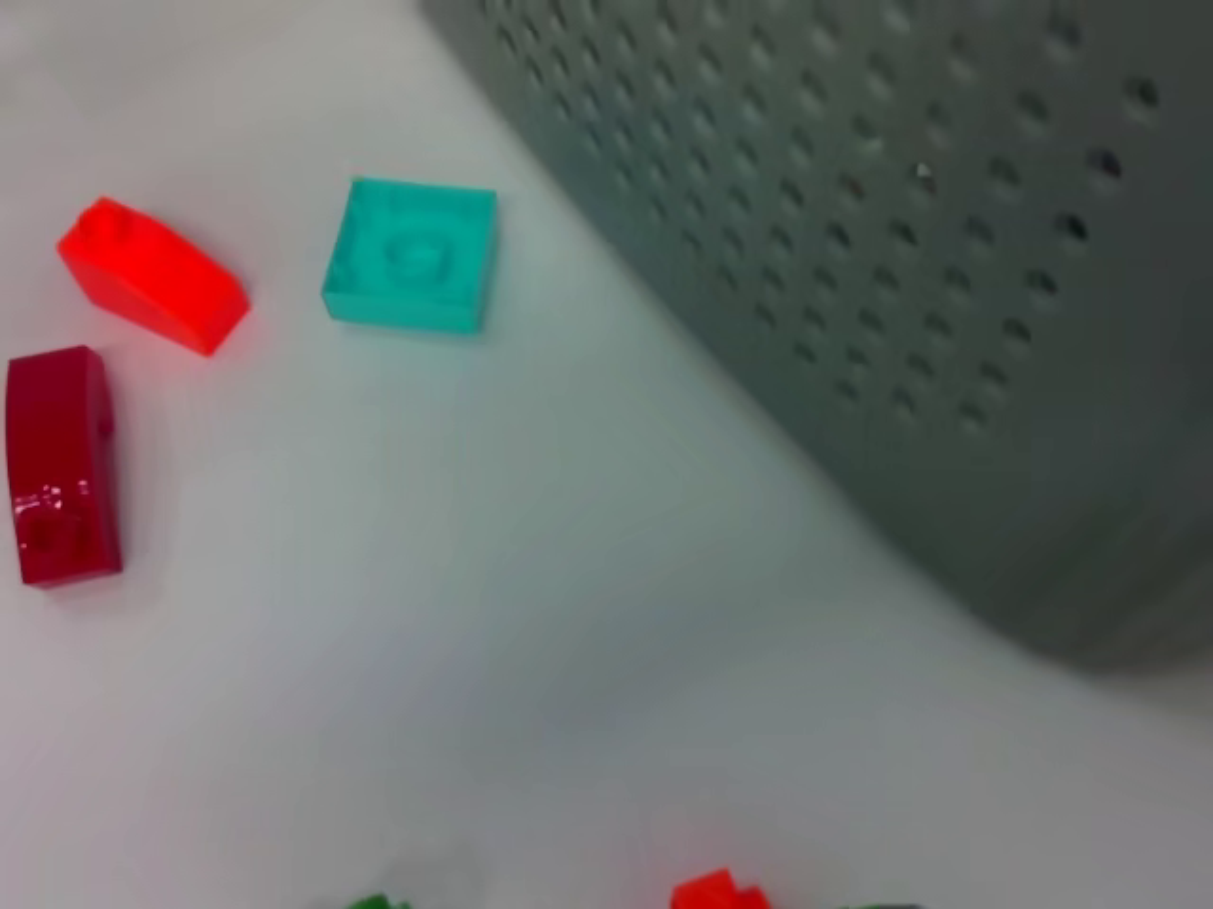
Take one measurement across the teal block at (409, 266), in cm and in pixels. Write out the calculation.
Real size ≈ 3.2 cm
Opposite edges: (404, 327), (418, 184)
Size in the image = sqrt((418 - 404)^2 + (327 - 184)^2) = 144 px
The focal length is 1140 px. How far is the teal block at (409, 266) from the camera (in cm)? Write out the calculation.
Depth = focal length * real size / size in the image = 1140 * 3.2 / 144 = 25.3 cm
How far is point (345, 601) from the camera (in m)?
0.215
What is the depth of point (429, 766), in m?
0.200
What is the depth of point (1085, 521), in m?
0.151
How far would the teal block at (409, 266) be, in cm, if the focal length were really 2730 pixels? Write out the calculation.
Depth = focal length * real size / size in the image = 2730 * 3.2 / 144 = 60.7 cm
